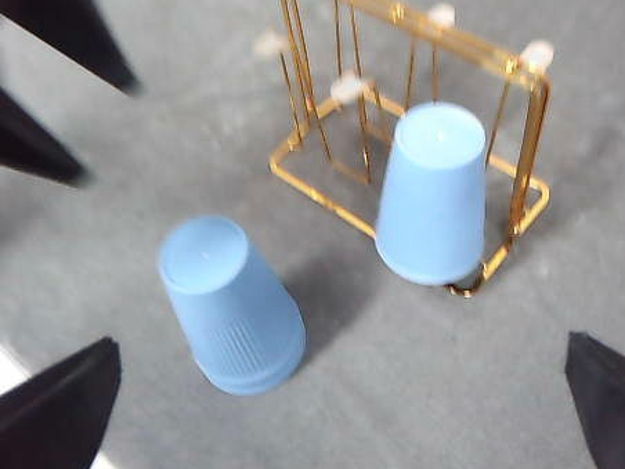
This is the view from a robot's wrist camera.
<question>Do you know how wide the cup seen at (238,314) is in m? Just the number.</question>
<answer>0.068</answer>
